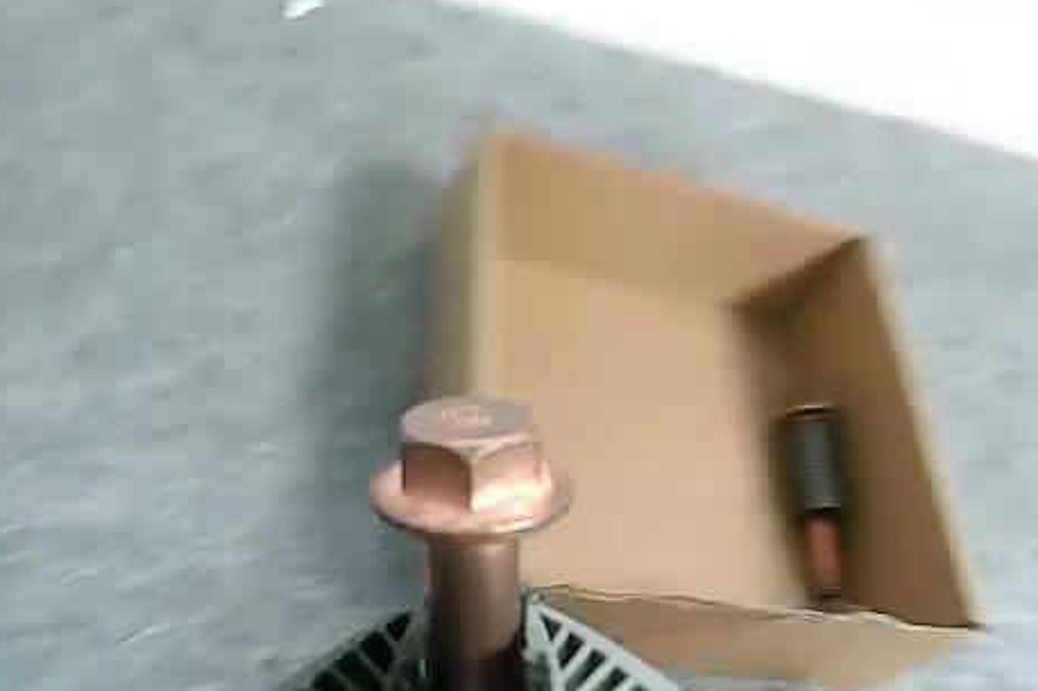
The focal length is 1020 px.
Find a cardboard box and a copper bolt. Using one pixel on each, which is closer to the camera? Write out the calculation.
Cardboard box: pixel (658, 309), depth ≈ 38.0 cm
Copper bolt: pixel (472, 483), depth ≈ 10.1 cm
Compare the depths: 10.1 < 38.0
Answer: copper bolt
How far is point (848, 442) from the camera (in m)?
0.370
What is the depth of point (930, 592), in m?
0.320
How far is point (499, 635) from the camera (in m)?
0.111
